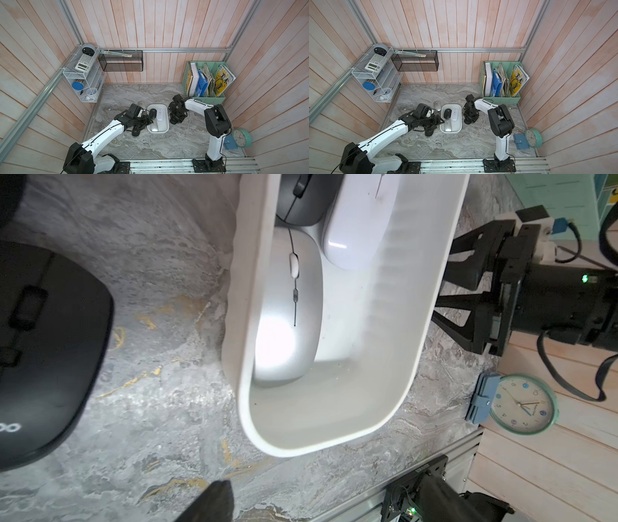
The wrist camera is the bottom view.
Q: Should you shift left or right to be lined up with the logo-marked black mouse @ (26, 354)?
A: left
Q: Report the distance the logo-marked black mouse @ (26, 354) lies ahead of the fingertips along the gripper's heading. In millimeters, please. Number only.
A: 29
